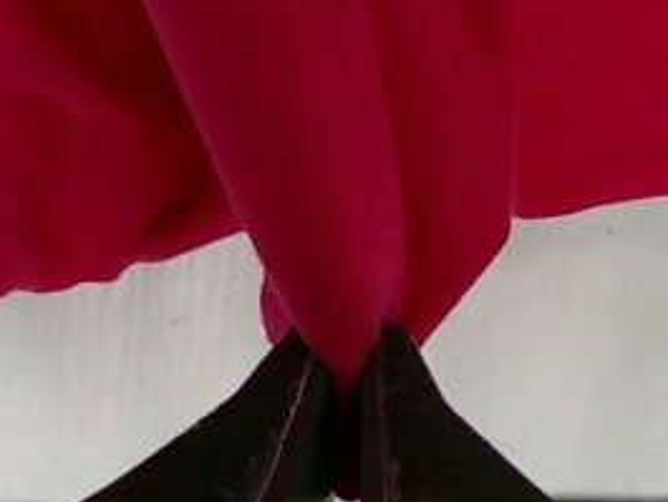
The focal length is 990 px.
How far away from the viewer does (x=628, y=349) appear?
0.263 m

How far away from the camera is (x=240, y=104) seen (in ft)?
0.407

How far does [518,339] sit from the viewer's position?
258mm

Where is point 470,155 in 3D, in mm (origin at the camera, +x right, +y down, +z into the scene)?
(27, -19, 195)

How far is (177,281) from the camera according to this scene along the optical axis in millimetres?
243

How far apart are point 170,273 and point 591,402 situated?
0.119 meters

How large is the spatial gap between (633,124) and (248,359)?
0.111 m

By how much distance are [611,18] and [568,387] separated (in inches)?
4.15

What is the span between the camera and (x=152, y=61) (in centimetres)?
20.2

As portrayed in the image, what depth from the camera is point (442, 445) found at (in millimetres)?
95

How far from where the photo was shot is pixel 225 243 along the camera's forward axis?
0.240 meters

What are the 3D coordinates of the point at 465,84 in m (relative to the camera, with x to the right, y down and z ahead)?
(0.026, -0.033, 0.194)

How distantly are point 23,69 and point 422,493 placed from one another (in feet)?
0.469

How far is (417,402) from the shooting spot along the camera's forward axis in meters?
0.107

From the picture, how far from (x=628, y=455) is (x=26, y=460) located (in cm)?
16.3

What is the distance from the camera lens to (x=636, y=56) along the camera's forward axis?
8.25 inches

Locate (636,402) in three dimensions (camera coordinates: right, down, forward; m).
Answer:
(0.084, 0.042, 0.270)
